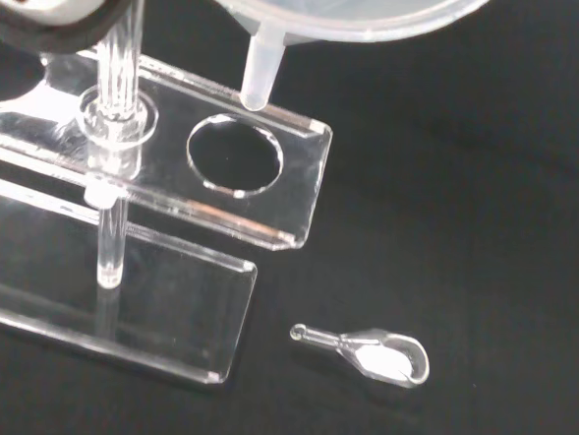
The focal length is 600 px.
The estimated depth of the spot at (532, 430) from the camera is 459 millimeters.
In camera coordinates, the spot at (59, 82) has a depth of 278 millimeters.
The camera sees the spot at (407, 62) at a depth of 637 millimeters.
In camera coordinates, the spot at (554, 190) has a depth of 599 millimeters.
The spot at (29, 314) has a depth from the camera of 400 millimeters.
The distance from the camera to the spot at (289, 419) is 412 millimeters.
